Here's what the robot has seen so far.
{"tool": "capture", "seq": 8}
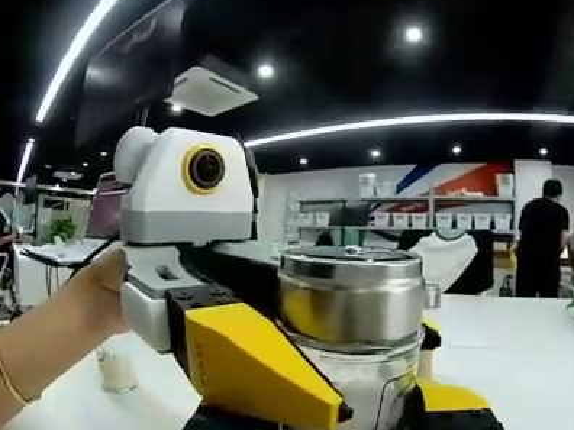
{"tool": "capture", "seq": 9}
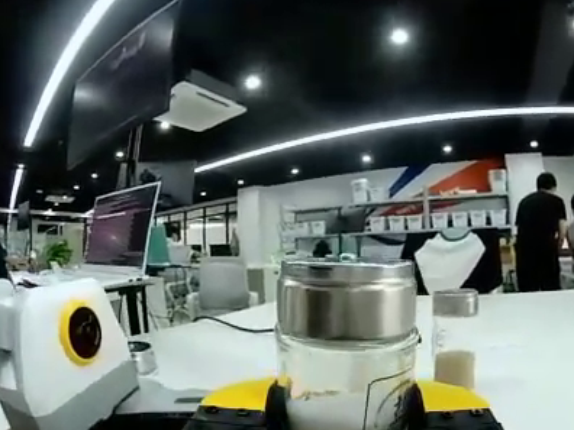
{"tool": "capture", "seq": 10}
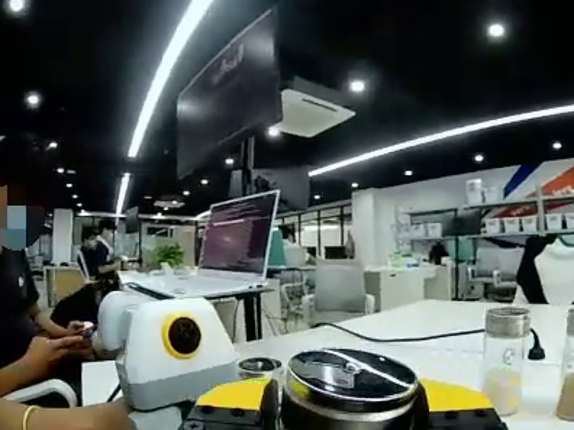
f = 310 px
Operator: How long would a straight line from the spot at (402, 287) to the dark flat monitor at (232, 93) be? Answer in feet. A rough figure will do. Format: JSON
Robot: {"result_ft": 10}
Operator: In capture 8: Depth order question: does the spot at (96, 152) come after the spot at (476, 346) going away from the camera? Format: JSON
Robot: {"result": true}
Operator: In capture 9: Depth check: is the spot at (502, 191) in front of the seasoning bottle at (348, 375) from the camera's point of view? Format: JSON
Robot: {"result": false}
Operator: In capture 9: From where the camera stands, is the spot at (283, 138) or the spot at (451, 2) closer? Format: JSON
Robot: {"result": "spot at (451, 2)"}
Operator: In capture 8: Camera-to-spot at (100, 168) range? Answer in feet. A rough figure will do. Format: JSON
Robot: {"result_ft": 17}
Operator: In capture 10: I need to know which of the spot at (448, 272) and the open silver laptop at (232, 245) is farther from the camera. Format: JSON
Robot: {"result": "spot at (448, 272)"}
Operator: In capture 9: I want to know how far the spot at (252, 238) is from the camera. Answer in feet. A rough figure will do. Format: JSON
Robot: {"result_ft": 18}
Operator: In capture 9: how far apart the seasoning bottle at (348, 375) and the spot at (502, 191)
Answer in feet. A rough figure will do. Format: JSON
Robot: {"result_ft": 17}
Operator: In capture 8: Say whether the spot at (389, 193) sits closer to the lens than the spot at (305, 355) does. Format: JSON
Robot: {"result": false}
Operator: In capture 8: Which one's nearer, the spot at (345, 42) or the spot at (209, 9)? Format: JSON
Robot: {"result": "spot at (209, 9)"}
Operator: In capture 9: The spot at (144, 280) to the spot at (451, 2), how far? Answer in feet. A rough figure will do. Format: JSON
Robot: {"result_ft": 9}
